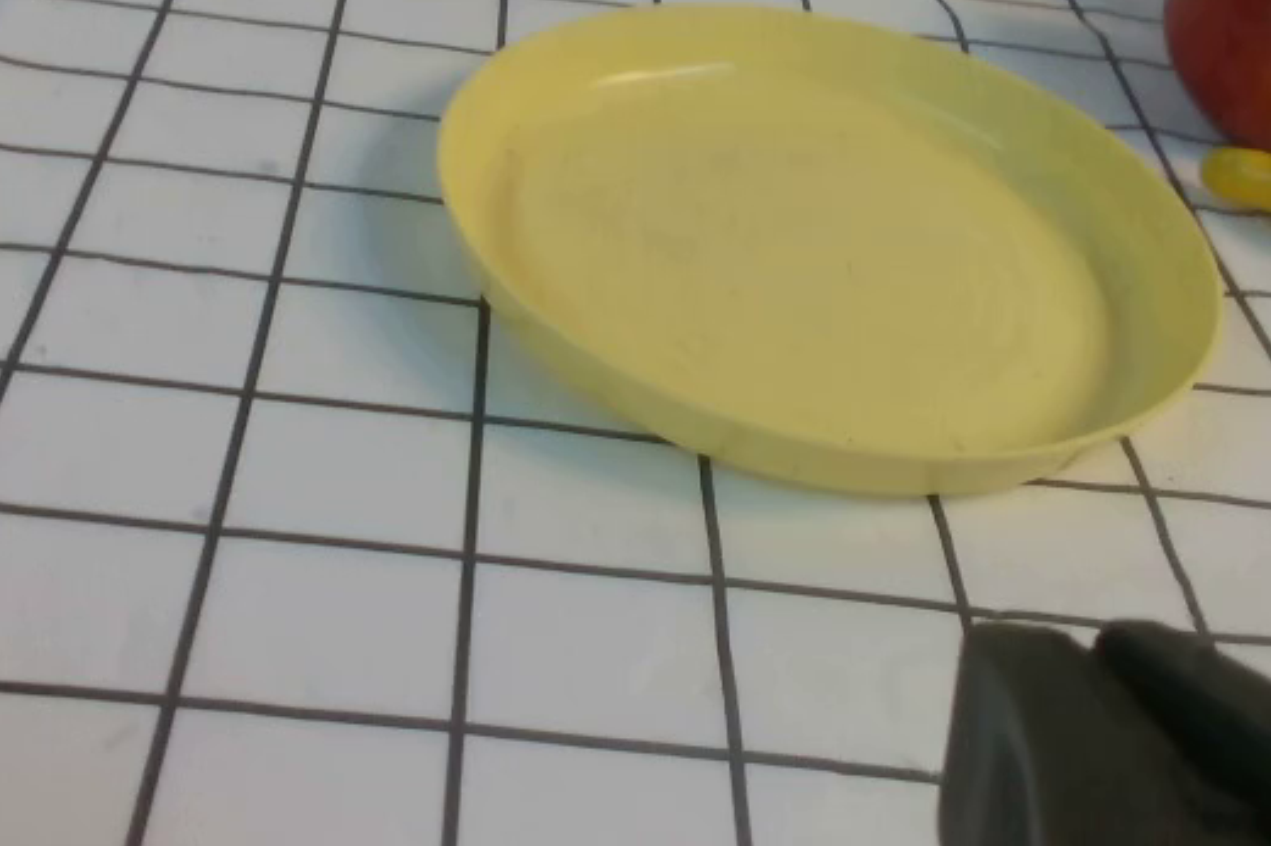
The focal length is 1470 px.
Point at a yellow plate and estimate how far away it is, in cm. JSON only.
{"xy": [825, 245], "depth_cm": 37.3}
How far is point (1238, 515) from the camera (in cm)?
31.7
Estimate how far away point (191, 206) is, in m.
0.362
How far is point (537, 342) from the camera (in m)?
0.317
